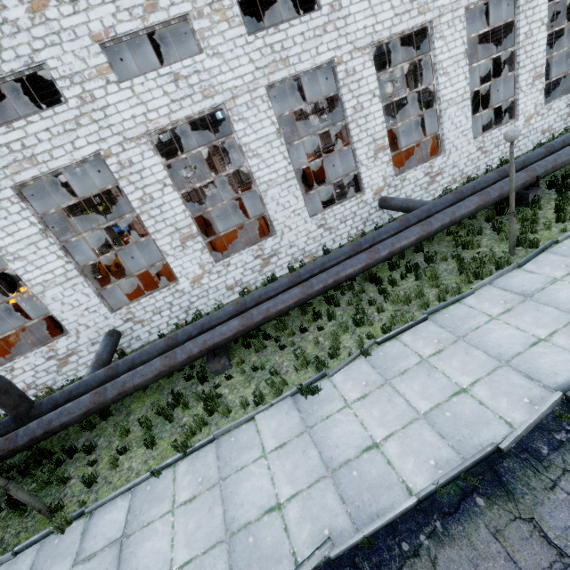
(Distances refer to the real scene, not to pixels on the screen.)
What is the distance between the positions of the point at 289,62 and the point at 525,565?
13495 millimetres

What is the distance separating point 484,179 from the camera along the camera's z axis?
34.8 feet

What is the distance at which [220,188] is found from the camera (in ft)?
91.8

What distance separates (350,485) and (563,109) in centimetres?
2083

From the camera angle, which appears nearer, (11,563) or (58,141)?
(11,563)

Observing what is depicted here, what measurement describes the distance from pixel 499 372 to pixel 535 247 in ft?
16.1

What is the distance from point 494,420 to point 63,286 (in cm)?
1309

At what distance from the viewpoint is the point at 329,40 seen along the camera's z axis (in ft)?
34.0

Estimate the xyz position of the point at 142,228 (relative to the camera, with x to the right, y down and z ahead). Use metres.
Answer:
(-13.41, -5.34, 26.91)

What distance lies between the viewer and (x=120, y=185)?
9.89 metres

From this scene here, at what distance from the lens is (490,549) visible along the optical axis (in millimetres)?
3621

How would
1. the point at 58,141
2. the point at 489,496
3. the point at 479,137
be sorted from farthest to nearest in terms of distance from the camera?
the point at 479,137 → the point at 58,141 → the point at 489,496

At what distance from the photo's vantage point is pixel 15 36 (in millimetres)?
7941

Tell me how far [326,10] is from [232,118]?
4.98 m

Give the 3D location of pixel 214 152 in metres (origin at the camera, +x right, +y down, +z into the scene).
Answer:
(-6.42, -12.00, 25.86)

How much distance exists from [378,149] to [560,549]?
41.9ft

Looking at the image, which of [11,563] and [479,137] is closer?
[11,563]

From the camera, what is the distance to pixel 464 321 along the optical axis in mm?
6895

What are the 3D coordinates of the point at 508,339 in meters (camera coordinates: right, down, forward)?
(4.74, 1.16, 6.04)

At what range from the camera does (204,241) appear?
1155 cm

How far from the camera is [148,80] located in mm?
9164

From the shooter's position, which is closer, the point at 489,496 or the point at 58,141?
the point at 489,496

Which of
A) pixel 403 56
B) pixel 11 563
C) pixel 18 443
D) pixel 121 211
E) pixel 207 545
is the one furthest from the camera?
pixel 403 56
